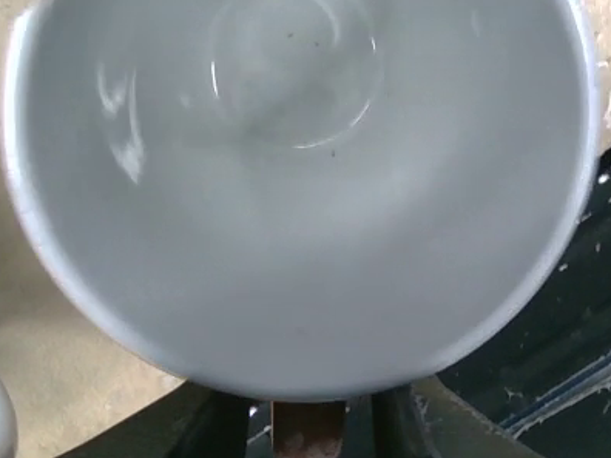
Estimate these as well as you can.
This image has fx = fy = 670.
Query: Guess how far point (337, 2) is from the lens.
Options: 26 cm | 15 cm
Result: 15 cm
Query: Looking at this photo, what's the depth of point (537, 267)?
Options: 10 cm | 7 cm
Result: 10 cm
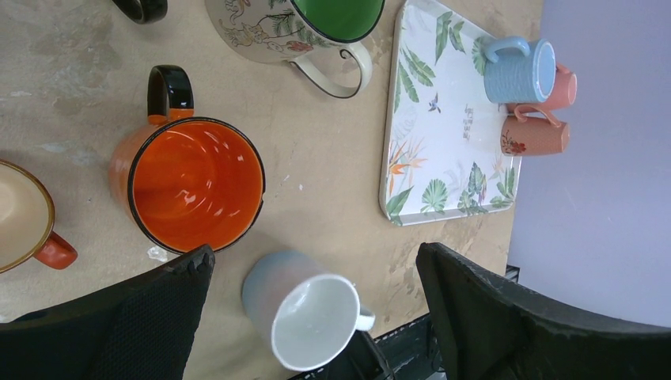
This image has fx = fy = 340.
Query: Guess how far point (500, 203) is from the lens.
Options: 124 cm | 42 cm | 72 cm | 24 cm
Result: 72 cm
Query: Looking at this photo, what's the depth of point (520, 108)?
Options: 98 cm | 65 cm
Result: 65 cm
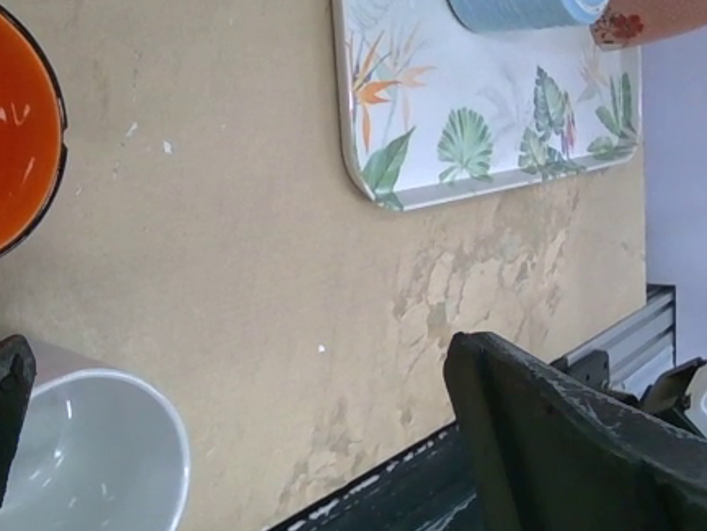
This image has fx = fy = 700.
Query: Guess how far point (443, 273) is from the lens.
Options: 88 cm | 146 cm | 53 cm
Result: 53 cm
Query: Looking at this photo, what's the depth of point (90, 459)?
Options: 59 cm | 30 cm | 113 cm | 217 cm
Result: 30 cm
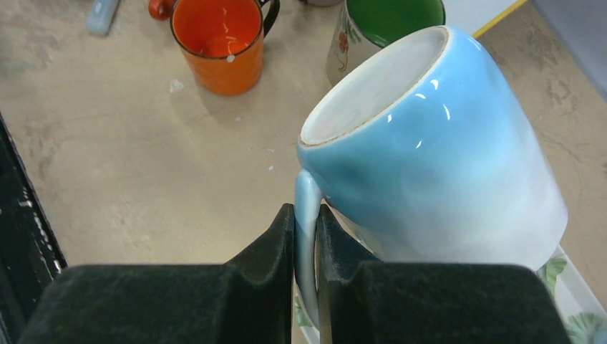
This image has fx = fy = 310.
Query: Guess how far point (260, 49) is from the lens.
Options: 19 cm | 32 cm
Result: 32 cm
Query: Looking at this photo, what's the depth of point (418, 170)?
Options: 10 cm | 5 cm
Result: 10 cm
